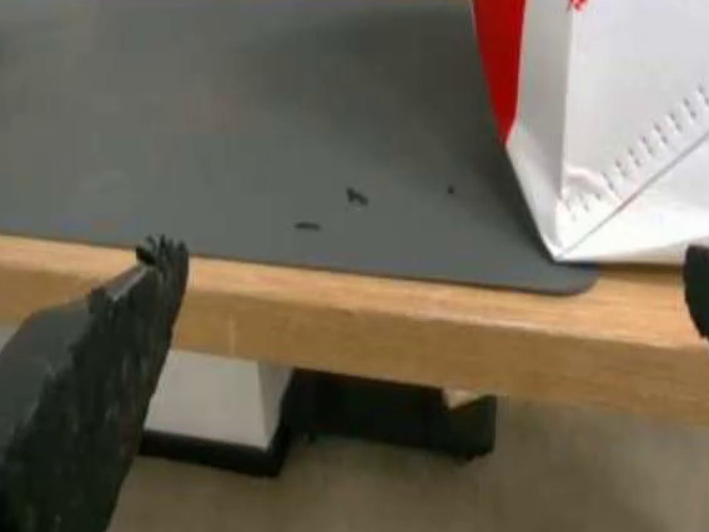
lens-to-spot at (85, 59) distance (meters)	0.461
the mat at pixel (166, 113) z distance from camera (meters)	0.364
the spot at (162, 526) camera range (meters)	1.143
